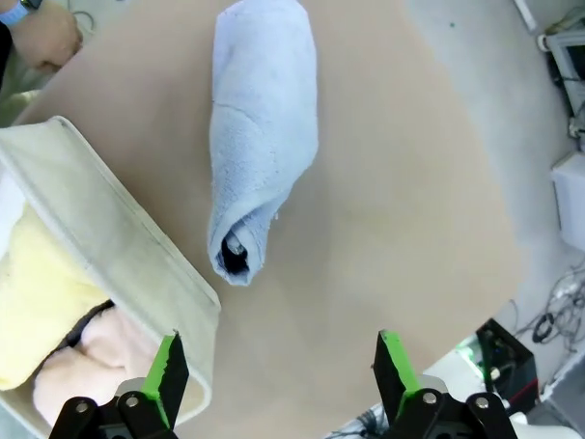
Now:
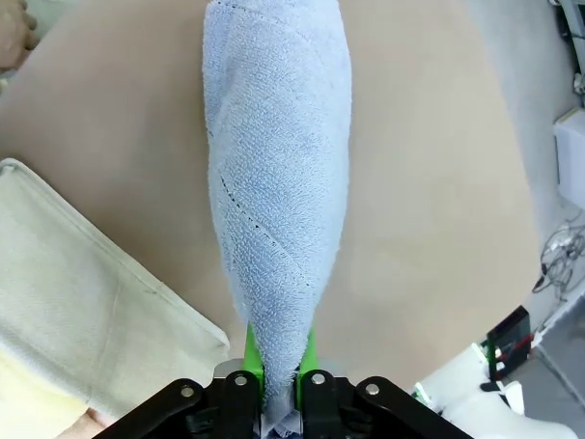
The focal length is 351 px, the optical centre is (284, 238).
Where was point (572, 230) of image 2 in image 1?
[577, 275]
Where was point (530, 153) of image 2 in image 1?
[529, 201]
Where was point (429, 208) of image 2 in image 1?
[397, 186]
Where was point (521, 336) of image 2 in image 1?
[527, 379]
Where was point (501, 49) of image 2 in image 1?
[495, 100]
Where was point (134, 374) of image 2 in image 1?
[129, 271]
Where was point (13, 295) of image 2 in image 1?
[49, 180]
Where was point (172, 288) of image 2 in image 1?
[173, 242]
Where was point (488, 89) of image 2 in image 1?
[440, 84]
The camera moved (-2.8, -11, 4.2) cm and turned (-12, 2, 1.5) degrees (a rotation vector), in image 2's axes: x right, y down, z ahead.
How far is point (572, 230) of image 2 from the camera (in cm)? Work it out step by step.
Match in image 1: (577, 275)
Lens distortion: too large to triangulate
Estimated depth: about 176.3 cm
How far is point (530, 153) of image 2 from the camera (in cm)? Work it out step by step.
Match in image 1: (529, 201)
Lens distortion: too large to triangulate
Estimated depth: about 140.8 cm
